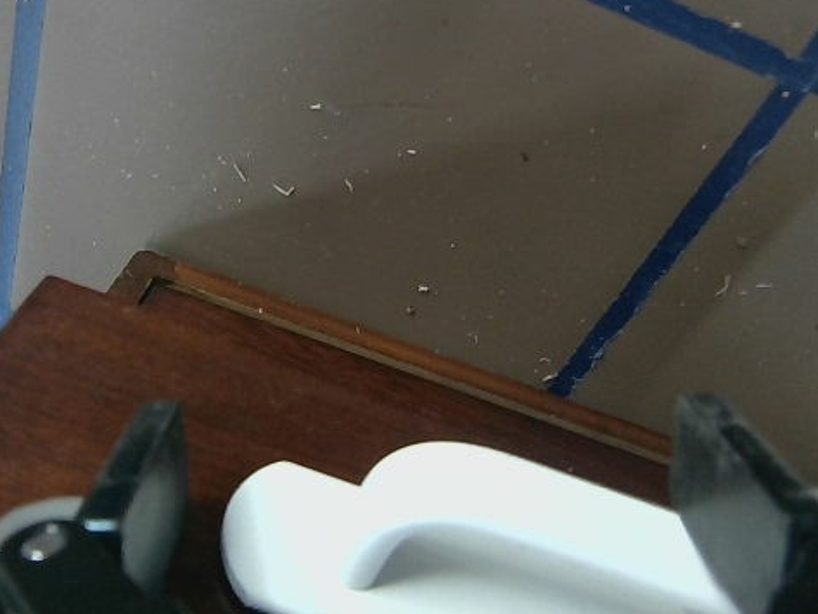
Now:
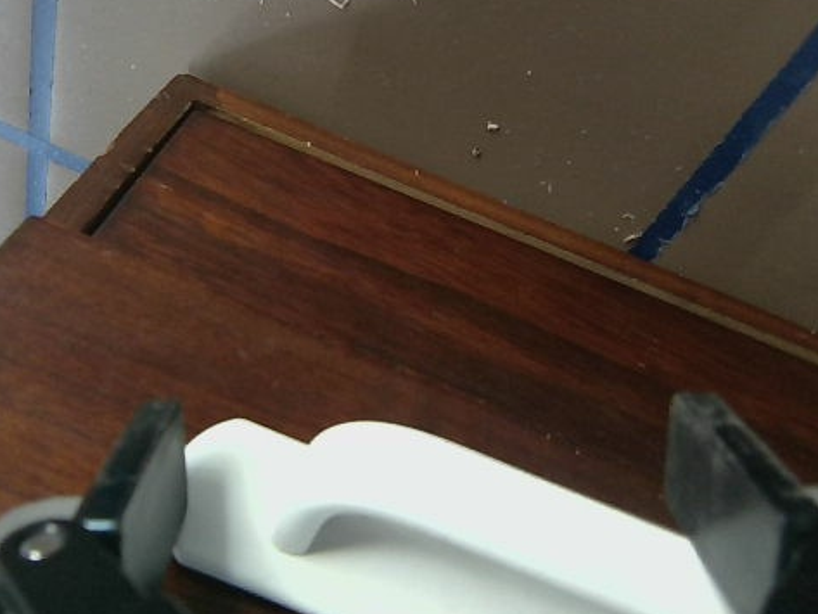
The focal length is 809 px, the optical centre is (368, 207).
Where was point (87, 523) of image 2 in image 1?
on the gripper
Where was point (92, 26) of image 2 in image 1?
[56, 210]
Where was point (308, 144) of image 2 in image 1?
[260, 310]
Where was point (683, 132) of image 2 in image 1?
[585, 291]
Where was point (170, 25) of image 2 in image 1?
[130, 208]
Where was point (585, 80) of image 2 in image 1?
[500, 251]
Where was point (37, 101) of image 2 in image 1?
out of view
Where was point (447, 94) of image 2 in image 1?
[382, 263]
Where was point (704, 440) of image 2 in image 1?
on the gripper
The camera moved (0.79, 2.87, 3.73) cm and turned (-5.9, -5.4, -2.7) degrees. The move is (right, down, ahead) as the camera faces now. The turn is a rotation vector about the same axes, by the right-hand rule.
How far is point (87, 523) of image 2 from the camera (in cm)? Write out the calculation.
Match in image 1: it moves with the camera, so can't triangulate
Depth ≈ 10.8 cm
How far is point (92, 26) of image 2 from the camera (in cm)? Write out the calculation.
Match in image 1: (56, 210)
Lens distortion: small
Without the rotation = (56, 210) rotated by (5.9, 5.4, 2.7) degrees = (141, 115)
Disparity in y = 115 − 26 = 89 px
Pixels from centre = 115 − 207 = -92 px
Depth = (focal length × move down − pixels from centre × move ahead) / disparity = (809 × 2.87 − (-92) × 3.73) / 89 = (2321.83 − (-343.16)) / 89 = 2664.99 / 89 = 29.9 cm
